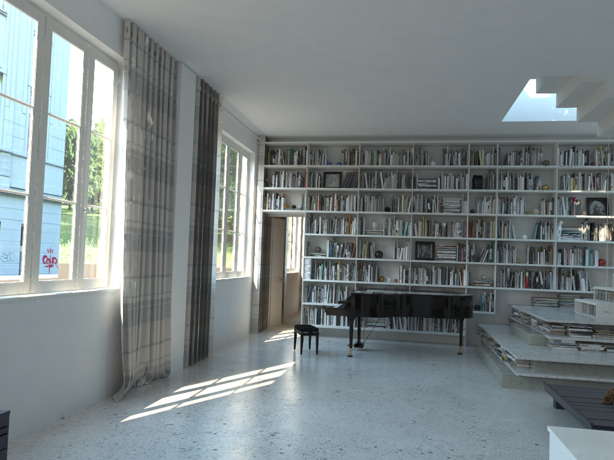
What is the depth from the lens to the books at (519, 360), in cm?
562.8
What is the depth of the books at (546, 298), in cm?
801.0
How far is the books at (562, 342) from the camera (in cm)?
592.5
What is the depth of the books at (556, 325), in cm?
613.9
